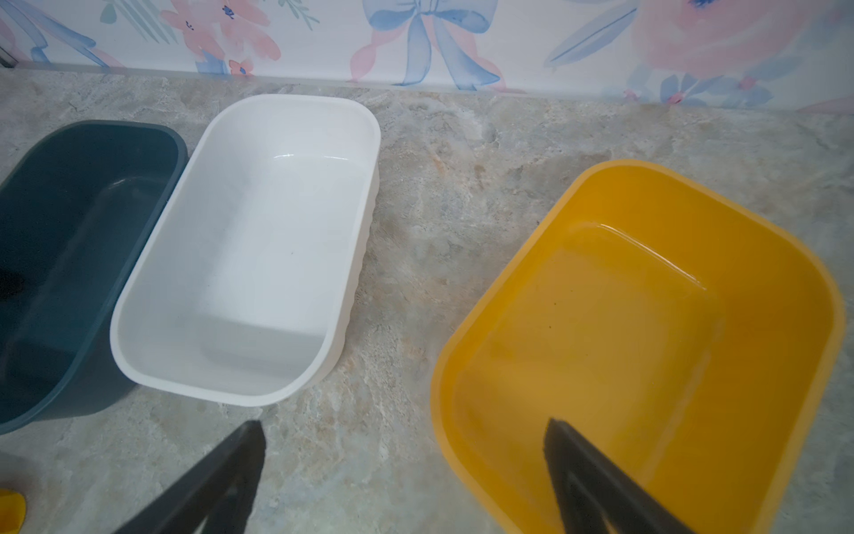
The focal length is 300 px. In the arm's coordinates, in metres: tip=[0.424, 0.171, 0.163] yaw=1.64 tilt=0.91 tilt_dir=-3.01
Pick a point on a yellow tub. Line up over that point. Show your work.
Yellow tub: pixel (656, 323)
Where the gripper would land: (418, 426)
Error right in the picture: about 0.190 m
Error up in the picture: about 0.065 m
Picture right, in the arm's axes = (cos(yaw), sin(yaw)) = (cos(1.64), sin(1.64)) = (-0.069, 0.998)
Picture up, in the arm's axes = (-sin(yaw), cos(yaw)) = (-0.998, -0.069)
Move = error right * picture right + error up * picture up = 0.190 * (-0.069, 0.998) + 0.065 * (-0.998, -0.069) = (-0.078, 0.185) m
Target = tip + move = (0.424, 0.171) + (-0.078, 0.185) = (0.346, 0.356) m
Distance to move = sqrt((-0.078)^2 + 0.185^2) = 0.201 m
Lined up to begin with (within 0.02 m)? 0.201 >= 0.02, so no
